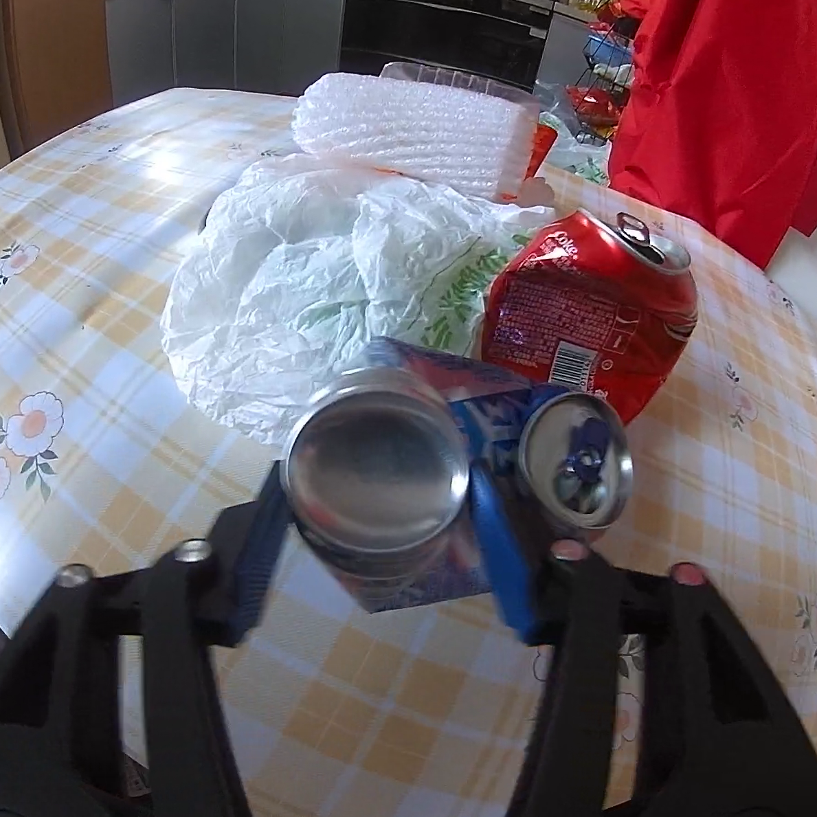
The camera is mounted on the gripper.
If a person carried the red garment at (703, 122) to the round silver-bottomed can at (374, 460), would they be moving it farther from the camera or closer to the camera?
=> Closer.
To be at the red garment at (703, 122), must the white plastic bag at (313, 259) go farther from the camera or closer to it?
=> Farther.
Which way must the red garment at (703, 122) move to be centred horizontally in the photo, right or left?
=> Left.
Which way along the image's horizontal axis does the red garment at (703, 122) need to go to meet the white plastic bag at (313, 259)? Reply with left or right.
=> Left.
